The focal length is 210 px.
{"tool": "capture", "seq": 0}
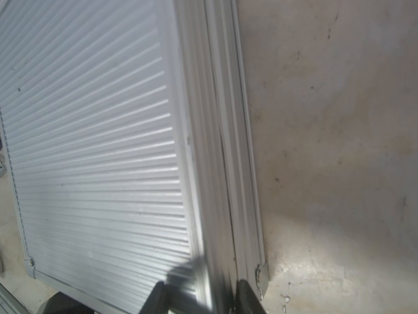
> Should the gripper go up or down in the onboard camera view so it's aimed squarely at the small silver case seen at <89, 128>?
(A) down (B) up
B
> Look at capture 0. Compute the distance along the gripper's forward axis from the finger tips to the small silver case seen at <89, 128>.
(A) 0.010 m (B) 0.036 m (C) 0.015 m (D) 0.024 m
B
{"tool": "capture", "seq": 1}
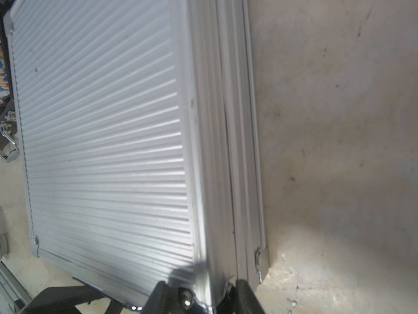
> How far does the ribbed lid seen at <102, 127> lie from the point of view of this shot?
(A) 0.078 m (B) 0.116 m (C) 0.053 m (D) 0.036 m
B
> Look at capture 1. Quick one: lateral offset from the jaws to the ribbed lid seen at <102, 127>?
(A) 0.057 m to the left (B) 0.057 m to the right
A
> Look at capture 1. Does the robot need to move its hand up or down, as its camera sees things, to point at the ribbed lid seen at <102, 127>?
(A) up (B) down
A
